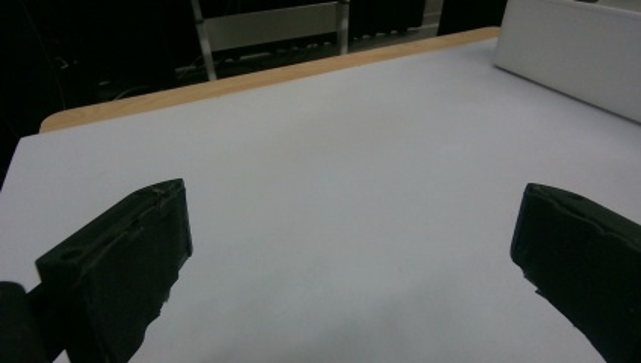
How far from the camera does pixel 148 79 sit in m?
1.624

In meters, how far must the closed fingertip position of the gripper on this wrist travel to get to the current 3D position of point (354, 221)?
0.128

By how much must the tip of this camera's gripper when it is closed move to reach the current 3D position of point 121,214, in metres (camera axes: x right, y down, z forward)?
(-0.053, -0.001, -0.043)

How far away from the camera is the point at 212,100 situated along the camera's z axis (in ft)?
1.258

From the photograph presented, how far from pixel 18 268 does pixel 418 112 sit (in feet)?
1.180

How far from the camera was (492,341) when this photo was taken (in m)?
0.173

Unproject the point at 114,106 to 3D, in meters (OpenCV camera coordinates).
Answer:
(-0.261, -0.096, 0.413)

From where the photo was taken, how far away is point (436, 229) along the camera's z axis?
233mm

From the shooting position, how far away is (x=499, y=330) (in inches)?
6.99

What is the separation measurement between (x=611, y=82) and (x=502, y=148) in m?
0.156

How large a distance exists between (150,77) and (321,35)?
1137mm

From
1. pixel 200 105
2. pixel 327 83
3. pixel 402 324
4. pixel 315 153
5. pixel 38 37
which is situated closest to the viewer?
pixel 402 324

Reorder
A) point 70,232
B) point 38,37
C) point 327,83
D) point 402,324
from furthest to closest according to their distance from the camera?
point 38,37 → point 327,83 → point 70,232 → point 402,324

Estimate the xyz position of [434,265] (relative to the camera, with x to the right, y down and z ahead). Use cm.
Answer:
(7.3, 5.3, 21.0)

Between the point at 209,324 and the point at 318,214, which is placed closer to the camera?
the point at 209,324

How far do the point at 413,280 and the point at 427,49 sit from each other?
486 mm

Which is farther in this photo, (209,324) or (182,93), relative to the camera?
(182,93)

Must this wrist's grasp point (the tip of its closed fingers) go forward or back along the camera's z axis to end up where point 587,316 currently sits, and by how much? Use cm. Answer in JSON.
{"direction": "back", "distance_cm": 4.2}

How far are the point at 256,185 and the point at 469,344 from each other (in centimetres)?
18.4

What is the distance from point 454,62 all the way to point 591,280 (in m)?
0.459

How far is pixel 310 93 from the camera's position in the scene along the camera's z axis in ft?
1.299

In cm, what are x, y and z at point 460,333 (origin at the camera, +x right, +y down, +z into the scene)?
(7.5, 8.2, 17.6)

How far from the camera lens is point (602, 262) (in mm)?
67

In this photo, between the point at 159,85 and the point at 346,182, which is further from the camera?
the point at 159,85

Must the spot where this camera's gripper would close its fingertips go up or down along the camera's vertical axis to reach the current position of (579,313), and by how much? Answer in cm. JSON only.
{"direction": "down", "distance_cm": 2.2}

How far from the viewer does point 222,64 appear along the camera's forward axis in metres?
2.059

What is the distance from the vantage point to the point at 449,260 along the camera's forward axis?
0.212 metres
